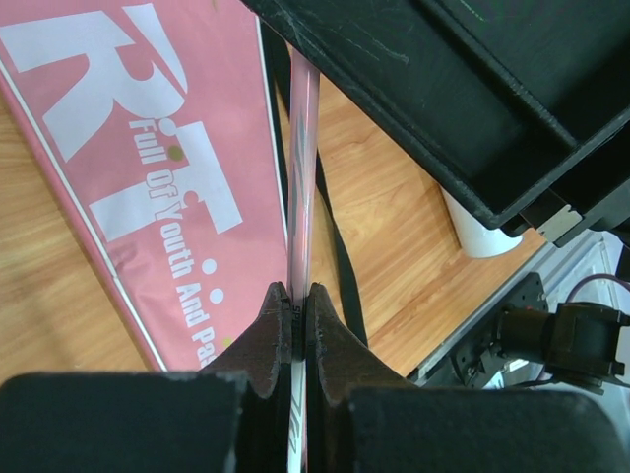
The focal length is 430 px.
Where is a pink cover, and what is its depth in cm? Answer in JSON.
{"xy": [129, 76], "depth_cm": 28.9}
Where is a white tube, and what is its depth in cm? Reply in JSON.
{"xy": [485, 243], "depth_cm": 46.2}
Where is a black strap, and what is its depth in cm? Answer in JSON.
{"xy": [277, 56], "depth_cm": 36.3}
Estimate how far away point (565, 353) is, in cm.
44.5
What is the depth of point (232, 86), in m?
0.33
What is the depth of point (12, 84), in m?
0.26
